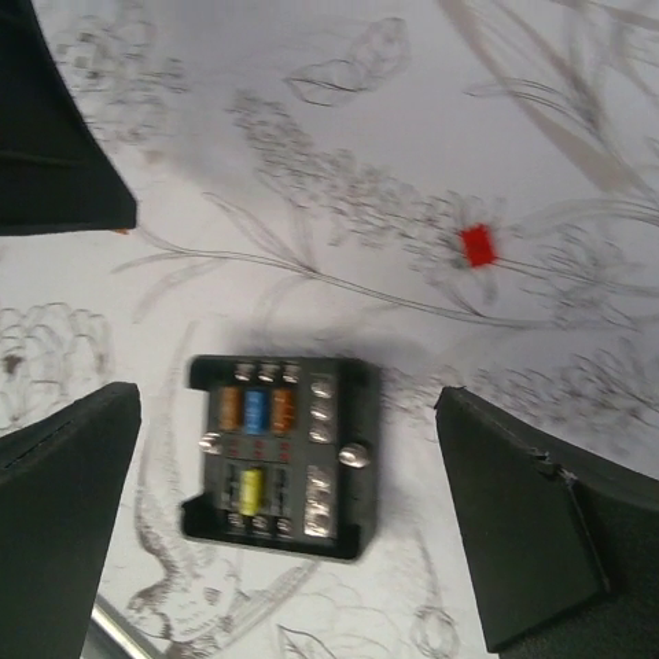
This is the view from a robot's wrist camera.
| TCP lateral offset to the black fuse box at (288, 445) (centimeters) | 0.3 right |
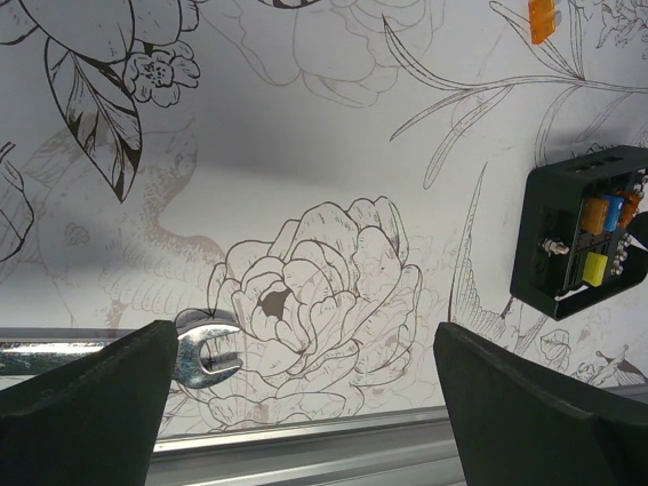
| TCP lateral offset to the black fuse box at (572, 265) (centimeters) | 15.7 right |
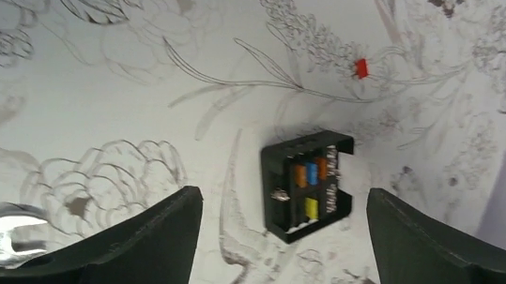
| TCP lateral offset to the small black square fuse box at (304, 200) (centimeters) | 2.2 right |
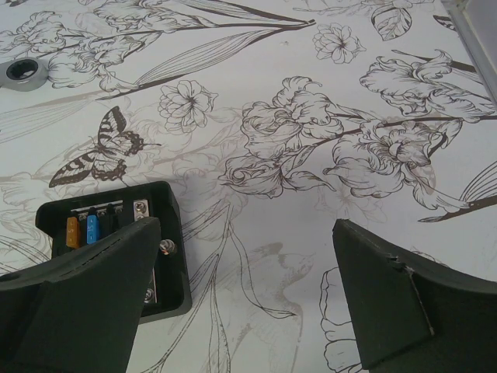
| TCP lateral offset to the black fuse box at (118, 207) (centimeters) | 8.4 left |
